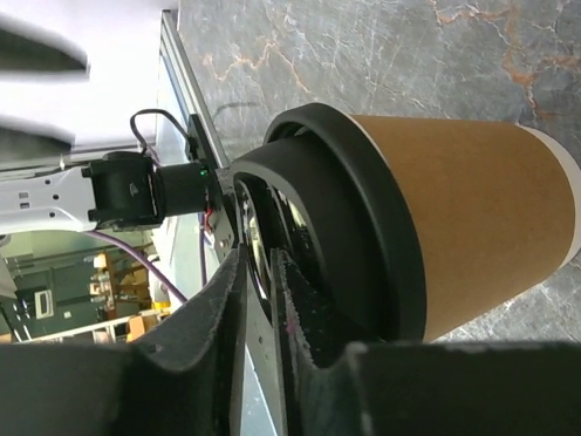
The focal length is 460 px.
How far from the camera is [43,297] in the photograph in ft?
13.76

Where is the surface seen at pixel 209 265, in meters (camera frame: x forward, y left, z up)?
(0.651, 0.116, -0.067)

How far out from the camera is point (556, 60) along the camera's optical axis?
0.532ft

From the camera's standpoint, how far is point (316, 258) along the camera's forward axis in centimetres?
11.7

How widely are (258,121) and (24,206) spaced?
25.0 centimetres

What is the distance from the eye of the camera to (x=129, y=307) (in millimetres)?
4592

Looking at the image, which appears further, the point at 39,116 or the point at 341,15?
the point at 39,116

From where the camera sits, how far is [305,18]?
311 millimetres

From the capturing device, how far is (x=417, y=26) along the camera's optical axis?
219 mm

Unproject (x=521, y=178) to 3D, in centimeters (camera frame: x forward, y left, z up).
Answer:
(14.3, -7.1, 1.2)

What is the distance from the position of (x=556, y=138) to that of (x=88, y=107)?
2.585ft

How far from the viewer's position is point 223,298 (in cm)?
10.1

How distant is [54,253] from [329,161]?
4649 millimetres

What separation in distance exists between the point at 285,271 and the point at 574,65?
12.3 cm

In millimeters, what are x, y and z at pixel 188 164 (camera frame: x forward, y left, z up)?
(547, 124, 65)

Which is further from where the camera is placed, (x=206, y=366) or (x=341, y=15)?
(x=341, y=15)

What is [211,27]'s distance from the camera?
1.621 ft

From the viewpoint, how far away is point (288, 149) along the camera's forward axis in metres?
0.13

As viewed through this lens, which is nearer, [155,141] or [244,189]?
[244,189]

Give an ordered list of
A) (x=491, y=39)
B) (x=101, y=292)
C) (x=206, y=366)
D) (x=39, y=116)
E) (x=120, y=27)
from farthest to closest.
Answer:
(x=101, y=292) → (x=39, y=116) → (x=120, y=27) → (x=491, y=39) → (x=206, y=366)

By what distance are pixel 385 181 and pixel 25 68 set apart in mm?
101

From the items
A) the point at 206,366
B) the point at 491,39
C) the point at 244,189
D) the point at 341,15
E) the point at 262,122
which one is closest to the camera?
the point at 206,366

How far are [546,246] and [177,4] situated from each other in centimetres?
69.1
